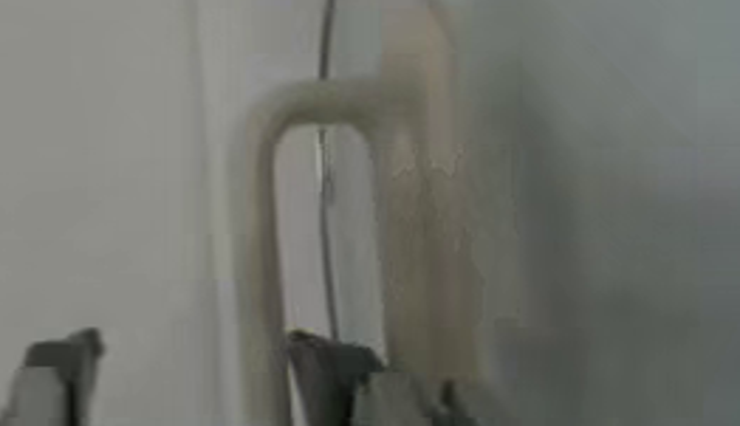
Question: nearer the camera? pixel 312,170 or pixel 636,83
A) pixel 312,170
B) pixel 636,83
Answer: B)

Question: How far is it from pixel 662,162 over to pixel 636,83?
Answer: 0.016 m

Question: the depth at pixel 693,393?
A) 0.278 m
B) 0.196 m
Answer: B)

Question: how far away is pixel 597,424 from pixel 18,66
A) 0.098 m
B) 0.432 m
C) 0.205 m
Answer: B)

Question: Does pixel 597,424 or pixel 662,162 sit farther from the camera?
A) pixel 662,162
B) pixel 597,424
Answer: B)

